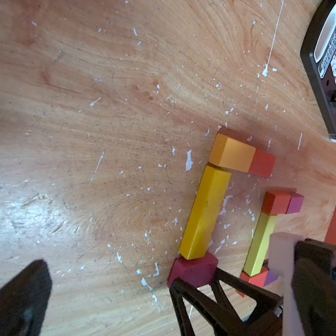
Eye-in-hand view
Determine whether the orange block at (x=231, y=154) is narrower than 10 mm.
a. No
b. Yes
a.
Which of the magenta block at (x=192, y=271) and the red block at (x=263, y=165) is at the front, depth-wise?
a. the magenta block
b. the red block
a.
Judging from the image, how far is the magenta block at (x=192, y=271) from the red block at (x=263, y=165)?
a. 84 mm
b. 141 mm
b.
